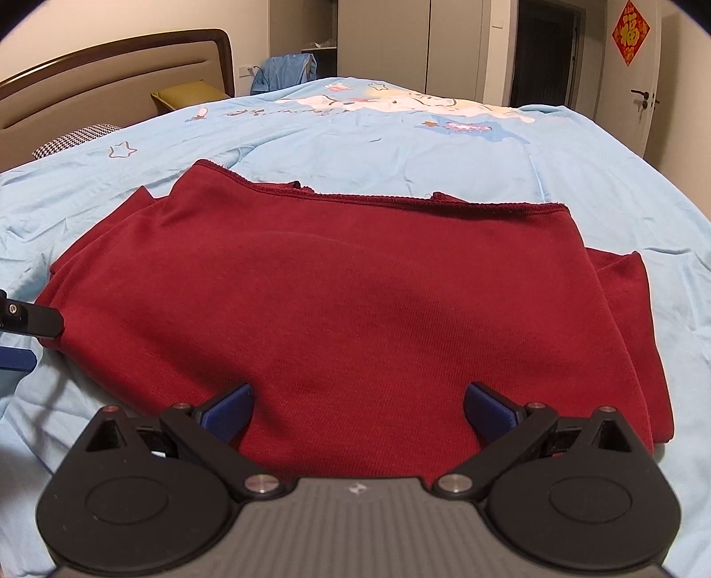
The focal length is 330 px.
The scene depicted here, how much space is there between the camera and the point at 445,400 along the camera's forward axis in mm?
140

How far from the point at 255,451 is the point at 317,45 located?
11.630 feet

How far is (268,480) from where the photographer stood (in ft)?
0.181

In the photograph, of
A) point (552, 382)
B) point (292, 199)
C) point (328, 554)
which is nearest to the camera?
point (328, 554)

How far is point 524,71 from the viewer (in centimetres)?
270.5

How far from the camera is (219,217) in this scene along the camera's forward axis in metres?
0.267

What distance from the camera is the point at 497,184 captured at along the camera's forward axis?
1.262ft

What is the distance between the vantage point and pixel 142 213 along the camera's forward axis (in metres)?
0.258

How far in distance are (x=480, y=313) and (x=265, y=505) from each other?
0.160 metres

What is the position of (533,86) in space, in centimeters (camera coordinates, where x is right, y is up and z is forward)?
(204.6, 262.5, 279.4)

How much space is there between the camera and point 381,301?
17.7cm

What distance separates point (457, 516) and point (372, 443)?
0.081 meters

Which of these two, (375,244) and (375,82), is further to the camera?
(375,82)

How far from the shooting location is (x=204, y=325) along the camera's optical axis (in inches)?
6.34

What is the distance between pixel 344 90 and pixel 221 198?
4.330 feet

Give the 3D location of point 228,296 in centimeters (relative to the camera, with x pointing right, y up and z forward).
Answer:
(-7.4, 0.8, 17.7)

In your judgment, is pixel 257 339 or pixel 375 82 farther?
pixel 375 82

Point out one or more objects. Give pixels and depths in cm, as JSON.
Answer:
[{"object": "red garment", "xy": [338, 303], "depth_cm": 17.4}, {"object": "bed", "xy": [400, 147], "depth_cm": 49.7}]
